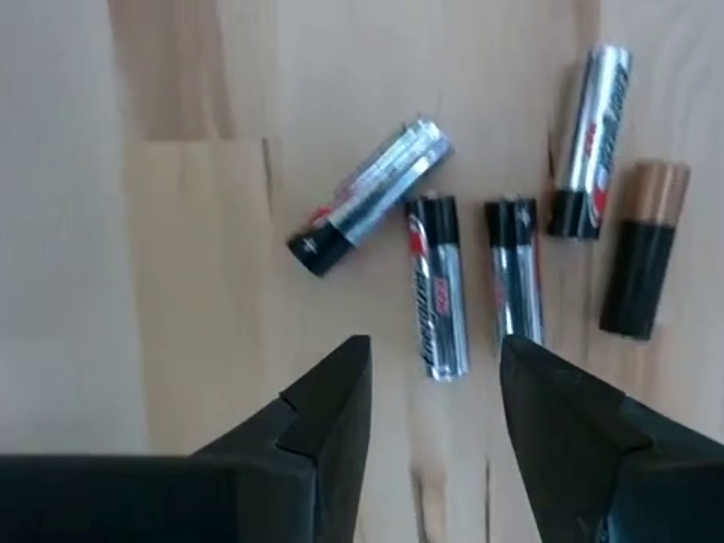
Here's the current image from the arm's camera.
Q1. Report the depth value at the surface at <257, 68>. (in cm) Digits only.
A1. 13.2

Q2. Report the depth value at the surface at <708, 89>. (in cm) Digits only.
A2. 13.3

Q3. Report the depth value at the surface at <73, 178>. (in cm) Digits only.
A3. 13.4

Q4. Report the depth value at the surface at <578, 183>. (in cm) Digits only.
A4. 12.7

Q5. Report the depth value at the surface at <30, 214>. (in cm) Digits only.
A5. 13.5

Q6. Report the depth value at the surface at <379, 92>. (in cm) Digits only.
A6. 13.2

